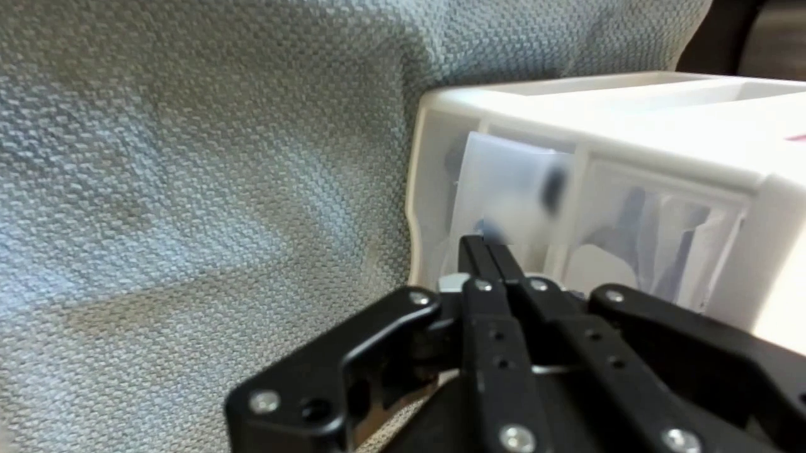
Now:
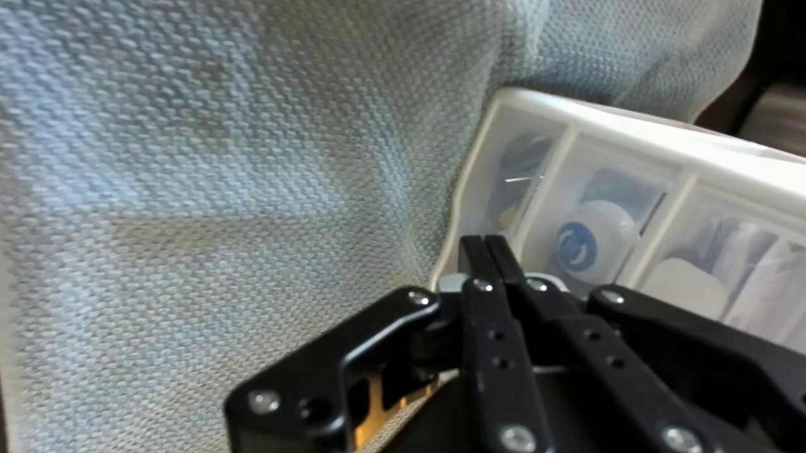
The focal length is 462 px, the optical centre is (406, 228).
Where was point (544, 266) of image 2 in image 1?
hidden
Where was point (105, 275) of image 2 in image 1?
[69, 361]
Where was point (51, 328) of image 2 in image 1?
[32, 418]
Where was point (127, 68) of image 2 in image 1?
[31, 176]
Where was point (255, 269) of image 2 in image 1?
[216, 325]
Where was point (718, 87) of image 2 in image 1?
[685, 27]
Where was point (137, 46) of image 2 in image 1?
[34, 155]
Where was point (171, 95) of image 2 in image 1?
[80, 189]
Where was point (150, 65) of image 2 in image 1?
[52, 167]
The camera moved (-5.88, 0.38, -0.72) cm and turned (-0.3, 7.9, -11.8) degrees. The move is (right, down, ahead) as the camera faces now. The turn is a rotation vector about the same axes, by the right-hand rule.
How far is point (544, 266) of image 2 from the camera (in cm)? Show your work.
Match in image 1: hidden, so can't triangulate
Depth ≈ 20.9 cm
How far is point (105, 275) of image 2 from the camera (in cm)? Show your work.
Match in image 1: (69, 361)
Lens distortion: small
Without the rotation = (69, 361) rotated by (0.3, -7.9, 11.8) degrees = (-63, 287)
Shift in x = -63 − 105 = -168 px
Pixels from centre = -63 − 406 = -469 px
Depth = (focal length × move right − pixels from centre × move ahead) ÷ shift = (462 × (-5.88) − (-469) × (-0.72)) ÷ (-168) = (-2716.56 − 337.68) ÷ (-168) = -3054.24 ÷ (-168) = 18.2 cm
